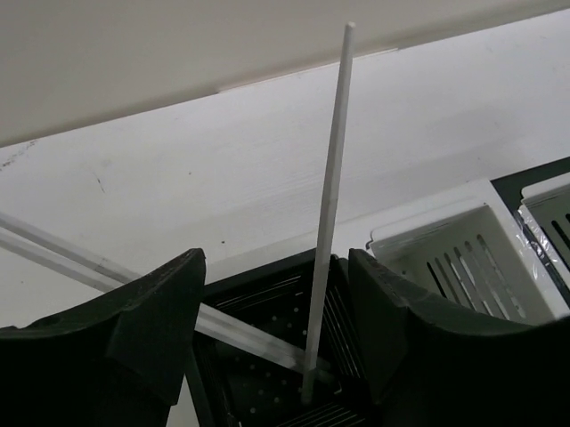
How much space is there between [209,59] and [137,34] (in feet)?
0.23

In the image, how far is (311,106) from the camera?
36.7cm

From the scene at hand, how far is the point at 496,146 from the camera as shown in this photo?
372mm

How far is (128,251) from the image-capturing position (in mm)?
291

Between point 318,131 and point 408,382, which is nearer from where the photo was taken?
point 408,382

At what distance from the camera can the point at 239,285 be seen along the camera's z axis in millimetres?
160

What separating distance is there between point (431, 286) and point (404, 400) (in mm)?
201

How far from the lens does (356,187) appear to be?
335 millimetres

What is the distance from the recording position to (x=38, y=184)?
305mm

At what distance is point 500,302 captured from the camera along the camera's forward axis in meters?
0.20

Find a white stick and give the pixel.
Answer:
(329, 205)

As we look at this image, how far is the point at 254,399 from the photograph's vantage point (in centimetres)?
23.5

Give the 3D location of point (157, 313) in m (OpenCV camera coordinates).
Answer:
(-0.036, 0.026, 0.096)

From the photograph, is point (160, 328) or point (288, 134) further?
point (288, 134)

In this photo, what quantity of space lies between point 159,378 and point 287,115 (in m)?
0.30

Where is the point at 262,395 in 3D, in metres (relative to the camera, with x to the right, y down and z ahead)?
(-0.017, 0.121, 0.237)

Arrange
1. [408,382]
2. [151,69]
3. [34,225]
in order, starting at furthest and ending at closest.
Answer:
[151,69]
[34,225]
[408,382]

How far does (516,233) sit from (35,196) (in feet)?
1.19
